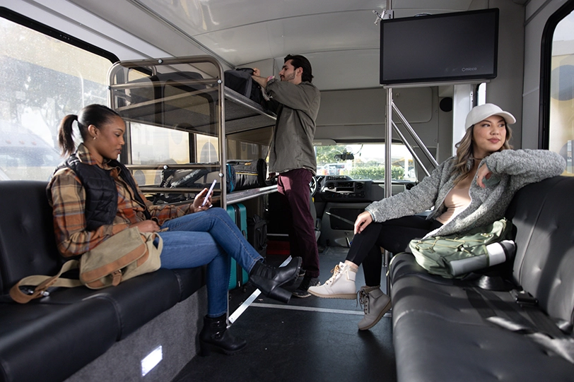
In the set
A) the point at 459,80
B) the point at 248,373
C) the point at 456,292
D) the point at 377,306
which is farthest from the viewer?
the point at 459,80

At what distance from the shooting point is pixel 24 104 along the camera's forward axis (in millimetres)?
2342

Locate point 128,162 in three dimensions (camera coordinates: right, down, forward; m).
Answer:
(-1.46, -0.26, 3.25)

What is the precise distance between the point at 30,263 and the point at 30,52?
1.51 metres

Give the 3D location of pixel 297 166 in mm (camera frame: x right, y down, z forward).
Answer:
(96, -224, 3285)

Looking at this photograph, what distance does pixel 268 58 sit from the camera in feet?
16.6

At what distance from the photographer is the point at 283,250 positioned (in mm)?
4789

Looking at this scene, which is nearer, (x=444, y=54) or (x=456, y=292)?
(x=456, y=292)

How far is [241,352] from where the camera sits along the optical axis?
2240mm

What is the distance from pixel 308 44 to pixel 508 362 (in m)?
4.30

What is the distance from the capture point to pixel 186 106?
116 inches

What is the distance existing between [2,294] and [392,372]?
2018mm

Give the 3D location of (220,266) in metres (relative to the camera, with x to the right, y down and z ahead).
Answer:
(-0.43, 0.49, 2.27)

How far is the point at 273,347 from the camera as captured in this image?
232 cm

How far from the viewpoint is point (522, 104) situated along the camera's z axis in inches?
115

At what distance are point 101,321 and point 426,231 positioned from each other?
2.03 m

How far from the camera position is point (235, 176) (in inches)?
128

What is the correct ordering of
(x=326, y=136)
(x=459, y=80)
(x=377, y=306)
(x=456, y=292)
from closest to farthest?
(x=456, y=292)
(x=377, y=306)
(x=459, y=80)
(x=326, y=136)

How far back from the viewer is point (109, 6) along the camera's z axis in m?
2.83

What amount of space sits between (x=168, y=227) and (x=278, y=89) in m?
1.58

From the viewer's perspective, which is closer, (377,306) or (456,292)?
(456,292)

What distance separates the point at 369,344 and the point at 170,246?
56.8 inches
